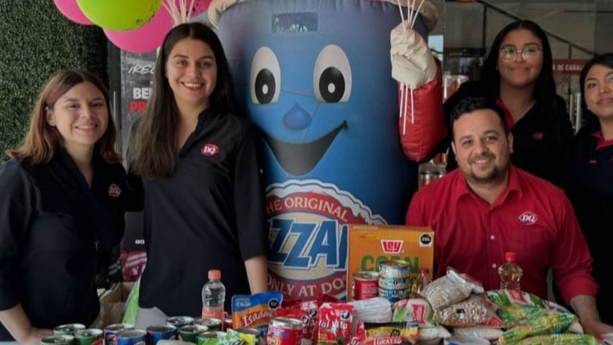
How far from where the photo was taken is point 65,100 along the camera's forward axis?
2.51 metres

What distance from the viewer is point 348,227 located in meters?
2.34

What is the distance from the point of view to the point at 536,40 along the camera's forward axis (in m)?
2.88

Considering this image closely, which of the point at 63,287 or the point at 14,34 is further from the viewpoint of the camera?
the point at 14,34

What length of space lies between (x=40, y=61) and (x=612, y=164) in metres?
3.77

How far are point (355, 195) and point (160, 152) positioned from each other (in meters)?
0.71

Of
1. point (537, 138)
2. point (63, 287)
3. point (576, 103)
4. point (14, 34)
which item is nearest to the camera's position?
point (63, 287)

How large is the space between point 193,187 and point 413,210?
0.80 metres

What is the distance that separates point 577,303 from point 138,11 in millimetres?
1849

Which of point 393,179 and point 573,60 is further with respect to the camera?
point 573,60

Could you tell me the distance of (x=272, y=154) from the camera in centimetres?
268

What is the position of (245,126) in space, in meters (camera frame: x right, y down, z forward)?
(-0.22, -0.17, 2.59)

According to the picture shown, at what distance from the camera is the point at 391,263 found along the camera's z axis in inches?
81.4

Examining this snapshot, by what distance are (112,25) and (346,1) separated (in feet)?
2.73

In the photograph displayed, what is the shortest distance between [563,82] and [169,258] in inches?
259

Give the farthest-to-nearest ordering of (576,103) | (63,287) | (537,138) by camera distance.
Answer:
(576,103)
(537,138)
(63,287)

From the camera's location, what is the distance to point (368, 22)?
8.59 ft

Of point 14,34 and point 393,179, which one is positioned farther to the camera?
point 14,34

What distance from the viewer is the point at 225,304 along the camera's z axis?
2708 millimetres

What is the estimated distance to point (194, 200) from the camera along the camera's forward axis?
257 cm

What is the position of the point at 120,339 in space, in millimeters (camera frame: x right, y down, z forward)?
(-446, 400, 1768)

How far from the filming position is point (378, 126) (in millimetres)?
2678

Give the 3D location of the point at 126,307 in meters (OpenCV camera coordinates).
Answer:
(-0.75, 0.56, 3.07)
